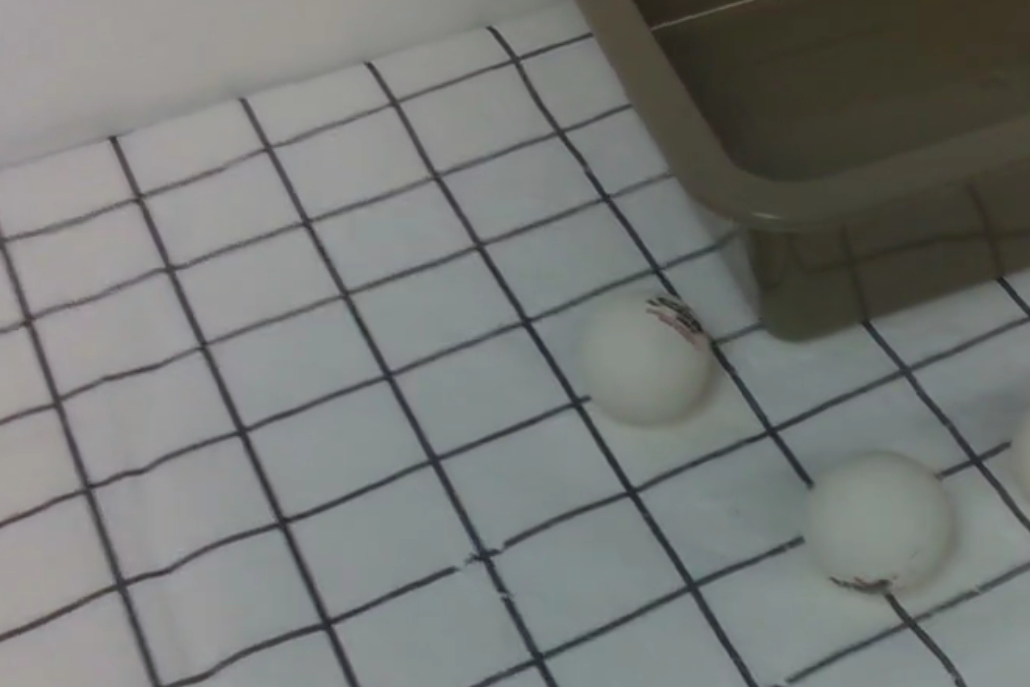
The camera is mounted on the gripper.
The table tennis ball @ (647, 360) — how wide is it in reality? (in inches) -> Roughly 1.6 in
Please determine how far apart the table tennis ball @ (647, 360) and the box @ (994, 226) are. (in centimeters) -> Roughly 11.5 cm
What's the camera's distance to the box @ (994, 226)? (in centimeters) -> Roughly 42.8 cm
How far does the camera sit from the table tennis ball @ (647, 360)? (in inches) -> Roughly 16.2 in
